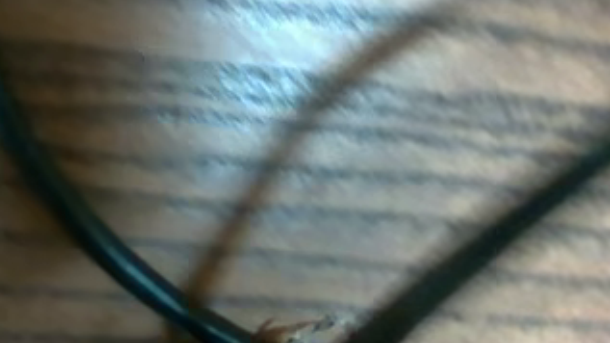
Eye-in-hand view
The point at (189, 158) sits 9.1 cm from the camera.
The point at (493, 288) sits 11.0 cm from the camera.
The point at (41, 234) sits 8.7 cm from the camera.
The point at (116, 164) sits 8.8 cm from the camera.
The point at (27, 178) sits 8.5 cm from the camera.
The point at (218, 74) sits 9.1 cm from the camera.
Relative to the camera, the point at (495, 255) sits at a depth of 10.9 cm.
